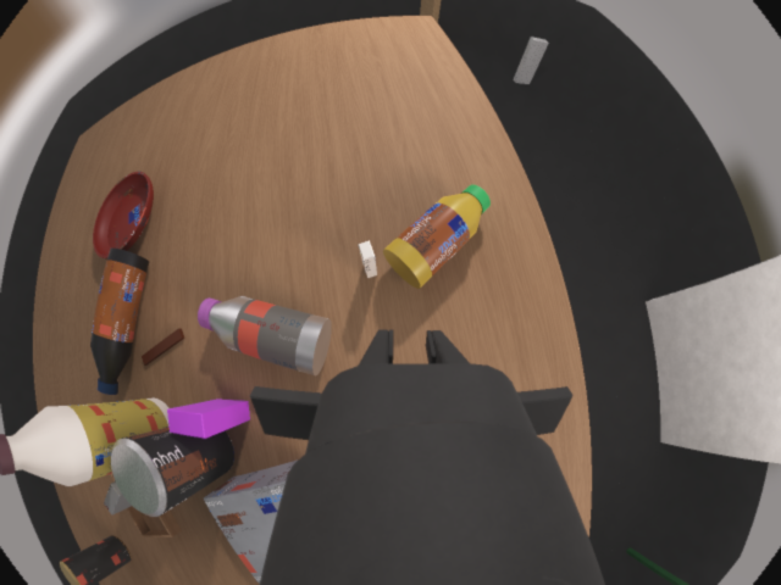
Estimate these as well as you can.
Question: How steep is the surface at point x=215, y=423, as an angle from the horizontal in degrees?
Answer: About 90°.

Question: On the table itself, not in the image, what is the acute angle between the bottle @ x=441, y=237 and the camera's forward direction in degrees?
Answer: About 43°.

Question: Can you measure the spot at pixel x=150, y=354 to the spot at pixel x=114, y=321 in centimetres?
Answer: About 6 centimeters.

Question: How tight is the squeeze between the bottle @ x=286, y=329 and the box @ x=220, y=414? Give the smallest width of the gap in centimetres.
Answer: About 5 centimeters.

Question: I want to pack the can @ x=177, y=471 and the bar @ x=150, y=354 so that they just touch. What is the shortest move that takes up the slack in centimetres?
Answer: About 9 centimeters.

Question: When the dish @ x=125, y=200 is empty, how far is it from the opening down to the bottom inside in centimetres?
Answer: About 2 centimeters.

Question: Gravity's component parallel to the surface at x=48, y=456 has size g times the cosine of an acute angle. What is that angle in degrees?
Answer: About 27°.

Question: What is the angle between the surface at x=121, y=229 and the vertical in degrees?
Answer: About 90°.

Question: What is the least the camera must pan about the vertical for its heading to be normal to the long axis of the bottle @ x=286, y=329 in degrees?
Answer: About 13°.

